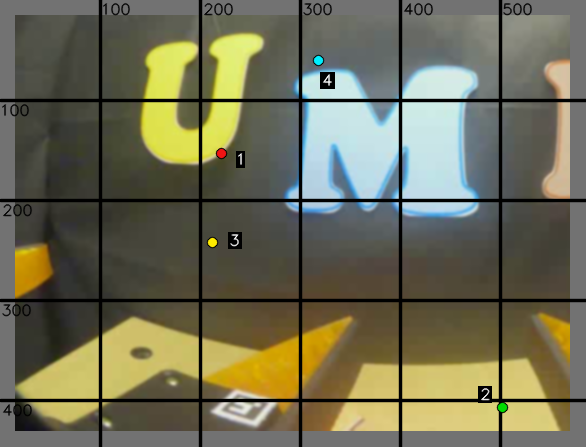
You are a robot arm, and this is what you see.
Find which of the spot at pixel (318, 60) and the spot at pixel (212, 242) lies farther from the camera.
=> The spot at pixel (212, 242)
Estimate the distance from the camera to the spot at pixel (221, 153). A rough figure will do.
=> 30 inches
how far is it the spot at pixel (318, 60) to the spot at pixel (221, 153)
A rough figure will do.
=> 12 inches
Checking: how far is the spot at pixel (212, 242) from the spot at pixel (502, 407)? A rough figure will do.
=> 27 inches
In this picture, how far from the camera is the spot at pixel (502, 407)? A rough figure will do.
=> 18 inches
